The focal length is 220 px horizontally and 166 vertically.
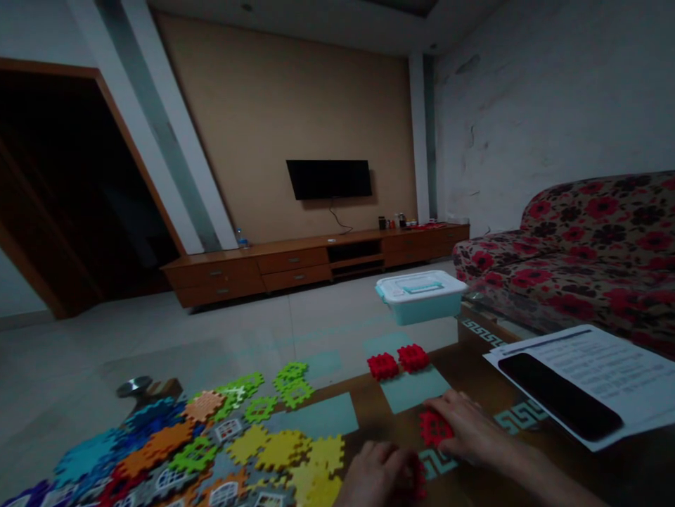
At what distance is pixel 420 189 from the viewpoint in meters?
2.430

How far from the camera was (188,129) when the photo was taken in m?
1.676

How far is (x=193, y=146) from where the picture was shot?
175.3cm

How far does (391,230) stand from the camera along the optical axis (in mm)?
2509

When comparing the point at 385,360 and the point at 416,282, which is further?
the point at 416,282

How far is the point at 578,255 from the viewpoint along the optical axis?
1.017 m

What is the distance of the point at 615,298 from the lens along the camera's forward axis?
1.957 feet

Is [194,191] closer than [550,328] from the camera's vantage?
No

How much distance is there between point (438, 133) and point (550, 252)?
190.3cm

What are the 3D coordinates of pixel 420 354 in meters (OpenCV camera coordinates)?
(0.182, 0.292, 0.464)

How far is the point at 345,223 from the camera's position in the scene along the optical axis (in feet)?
7.706

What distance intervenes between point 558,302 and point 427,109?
248.0 centimetres

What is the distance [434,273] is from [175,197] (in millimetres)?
1986

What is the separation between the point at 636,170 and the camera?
3.007 ft

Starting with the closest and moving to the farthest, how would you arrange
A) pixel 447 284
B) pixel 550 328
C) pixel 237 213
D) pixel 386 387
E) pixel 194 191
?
pixel 386 387 → pixel 447 284 → pixel 550 328 → pixel 194 191 → pixel 237 213

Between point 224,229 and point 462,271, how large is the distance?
191.4cm

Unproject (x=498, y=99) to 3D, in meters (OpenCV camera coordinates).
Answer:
(1.255, -1.611, 1.484)

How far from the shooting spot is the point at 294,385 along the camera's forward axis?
49.5 cm

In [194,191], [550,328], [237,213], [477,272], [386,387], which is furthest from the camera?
[237,213]

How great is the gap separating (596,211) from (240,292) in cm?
252.8

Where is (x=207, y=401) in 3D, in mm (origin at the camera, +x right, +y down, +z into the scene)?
(-229, 360, 476)

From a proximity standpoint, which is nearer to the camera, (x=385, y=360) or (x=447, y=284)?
(x=385, y=360)

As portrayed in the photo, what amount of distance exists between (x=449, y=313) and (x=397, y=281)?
0.200 meters
